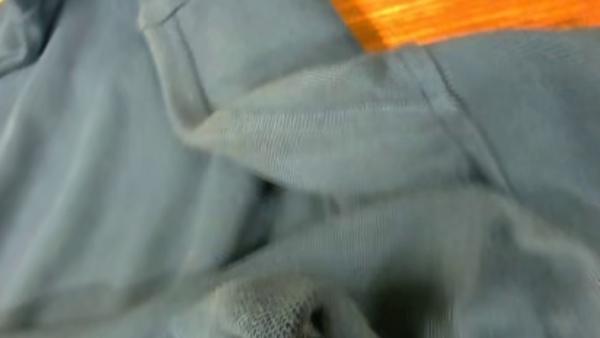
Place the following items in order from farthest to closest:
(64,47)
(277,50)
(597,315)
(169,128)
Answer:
(64,47) > (169,128) > (277,50) > (597,315)

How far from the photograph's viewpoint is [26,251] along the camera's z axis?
239mm

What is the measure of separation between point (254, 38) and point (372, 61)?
0.066 meters

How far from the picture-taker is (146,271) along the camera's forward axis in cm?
21.1

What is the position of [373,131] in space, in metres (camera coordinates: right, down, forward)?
(0.022, -0.011, 0.144)

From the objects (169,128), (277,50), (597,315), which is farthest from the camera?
(169,128)

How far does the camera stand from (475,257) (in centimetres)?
14.1

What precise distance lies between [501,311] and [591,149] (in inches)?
2.13

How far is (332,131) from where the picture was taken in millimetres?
147

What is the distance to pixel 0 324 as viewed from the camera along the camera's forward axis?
240 mm

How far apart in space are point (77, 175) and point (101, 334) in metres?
0.078

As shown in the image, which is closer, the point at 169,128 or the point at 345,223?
the point at 345,223

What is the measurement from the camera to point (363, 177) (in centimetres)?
15.1

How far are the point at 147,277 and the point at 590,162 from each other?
0.178 metres

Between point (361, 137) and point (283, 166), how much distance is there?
0.028 meters

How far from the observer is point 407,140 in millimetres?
143

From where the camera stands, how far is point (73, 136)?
0.240m

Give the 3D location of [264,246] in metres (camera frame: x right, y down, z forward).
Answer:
(-0.015, 0.032, 0.192)

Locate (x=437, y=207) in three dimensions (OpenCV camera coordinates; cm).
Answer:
(4.2, 1.2, 14.5)

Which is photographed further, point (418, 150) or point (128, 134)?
point (128, 134)

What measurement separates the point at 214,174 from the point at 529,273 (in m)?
0.125

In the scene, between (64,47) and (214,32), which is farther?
(64,47)

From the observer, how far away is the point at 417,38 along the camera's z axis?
0.188 metres
